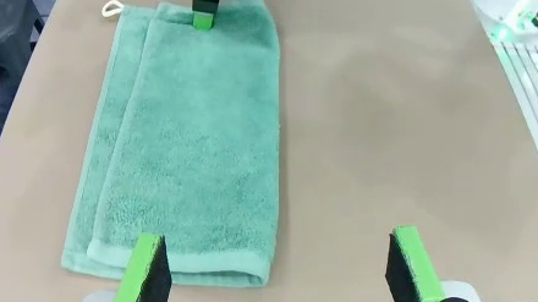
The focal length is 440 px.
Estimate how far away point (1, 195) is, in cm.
37.1
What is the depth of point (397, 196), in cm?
41.7
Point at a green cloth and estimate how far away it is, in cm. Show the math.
Location: (182, 160)
Edge pixels: (92, 130), (277, 145)
Apparent size = sqrt((277 - 92)**2 + (145 - 130)**2) = 186 px
Physical size ~ 18.9 cm
Depth = focal length * physical size / apparent size = 440 * 18.9 / 186 = 44.7 cm
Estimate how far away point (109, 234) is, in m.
0.365
